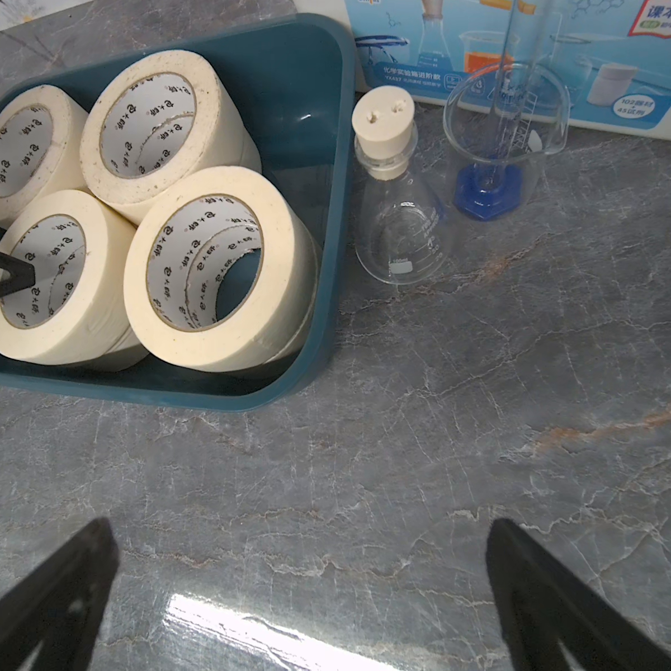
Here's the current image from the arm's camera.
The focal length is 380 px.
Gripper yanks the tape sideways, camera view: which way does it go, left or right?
right
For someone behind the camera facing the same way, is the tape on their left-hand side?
yes
